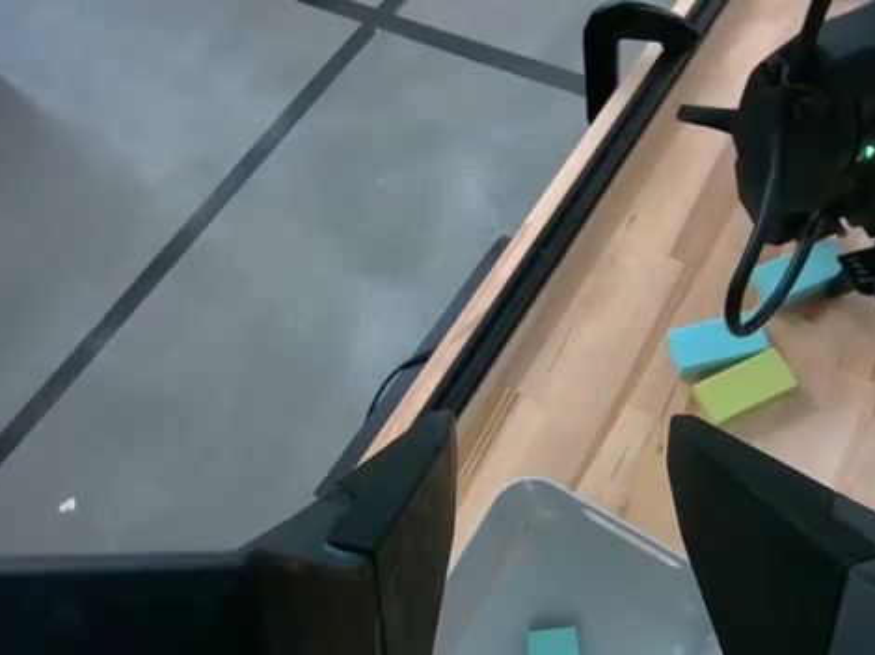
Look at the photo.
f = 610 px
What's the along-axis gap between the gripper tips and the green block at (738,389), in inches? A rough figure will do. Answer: 10 in
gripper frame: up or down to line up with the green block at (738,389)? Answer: down
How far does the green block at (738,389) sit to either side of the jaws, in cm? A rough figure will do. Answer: right by 13 cm
